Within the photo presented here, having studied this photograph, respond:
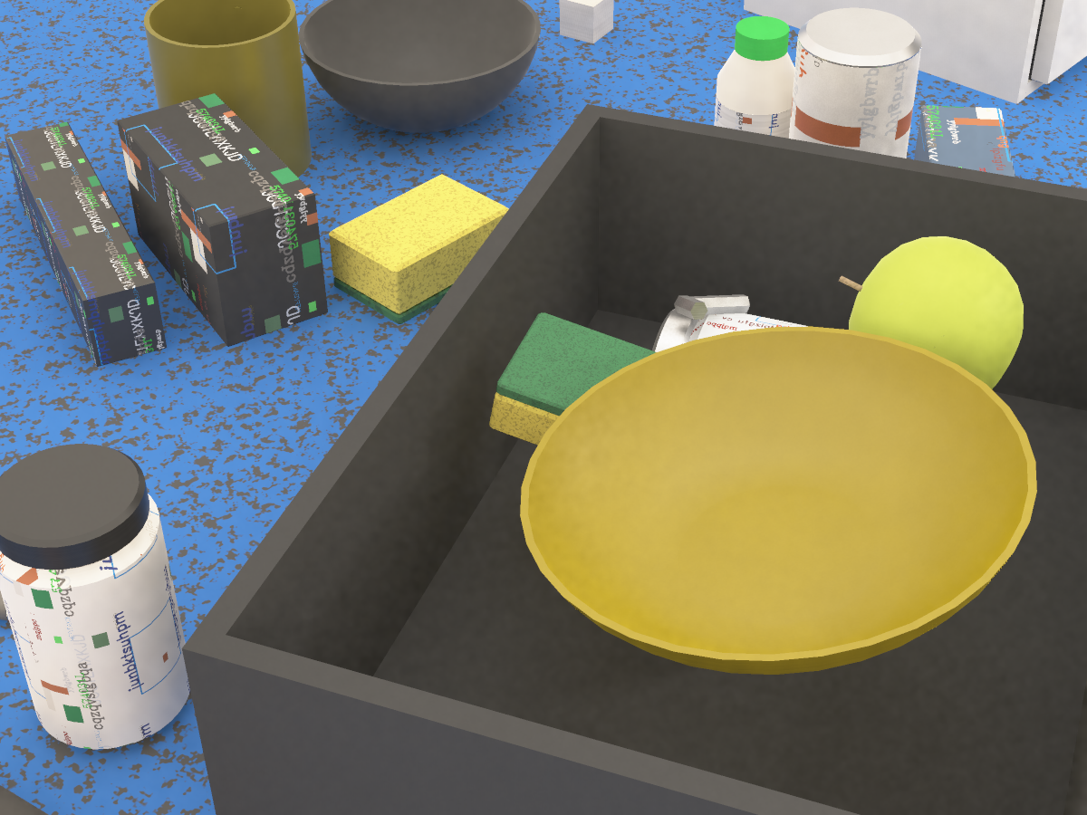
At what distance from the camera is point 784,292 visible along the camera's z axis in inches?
34.08

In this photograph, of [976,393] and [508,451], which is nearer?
[976,393]

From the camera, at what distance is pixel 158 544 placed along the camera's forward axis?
645mm

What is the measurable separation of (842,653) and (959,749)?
0.498 feet

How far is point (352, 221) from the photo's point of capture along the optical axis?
0.926m

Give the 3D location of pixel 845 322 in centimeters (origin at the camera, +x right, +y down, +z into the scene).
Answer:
(15.4, -4.3, 86.3)

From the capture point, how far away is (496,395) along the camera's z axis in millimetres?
710

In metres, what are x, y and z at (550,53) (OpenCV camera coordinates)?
(0.005, -0.243, 1.161)

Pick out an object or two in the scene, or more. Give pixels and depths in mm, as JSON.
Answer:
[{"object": "bowl", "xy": [419, 57], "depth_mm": 1134}, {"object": "jar", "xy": [91, 596], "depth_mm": 625}]

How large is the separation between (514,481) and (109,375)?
0.230m

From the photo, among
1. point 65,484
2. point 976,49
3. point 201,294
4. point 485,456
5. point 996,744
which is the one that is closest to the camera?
point 65,484

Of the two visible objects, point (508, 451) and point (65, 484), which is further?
point (508, 451)

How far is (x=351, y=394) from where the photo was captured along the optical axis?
2.835 feet

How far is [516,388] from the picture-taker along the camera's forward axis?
0.703m

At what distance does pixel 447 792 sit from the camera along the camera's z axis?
556 mm

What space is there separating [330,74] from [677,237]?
0.913 feet

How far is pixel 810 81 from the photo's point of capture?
0.909 meters

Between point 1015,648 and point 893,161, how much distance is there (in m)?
0.239
